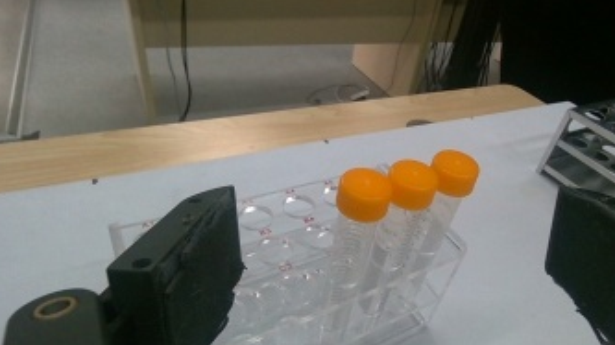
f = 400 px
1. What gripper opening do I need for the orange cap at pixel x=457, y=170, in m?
0.017 m
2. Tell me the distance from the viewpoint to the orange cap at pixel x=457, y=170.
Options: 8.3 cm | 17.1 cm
17.1 cm
